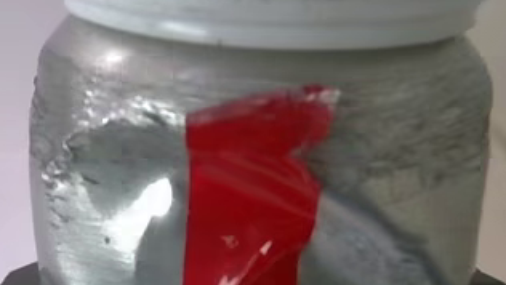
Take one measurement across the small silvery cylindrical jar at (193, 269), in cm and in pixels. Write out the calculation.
Real size ≈ 4.7 cm
Edge pixels: (38, 266), (469, 277)
Size in pixels = √((469 − 38)² + (277 − 266)²) = 431 px
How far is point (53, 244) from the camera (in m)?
0.066
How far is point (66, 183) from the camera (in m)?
0.063
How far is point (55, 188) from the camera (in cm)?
6.4
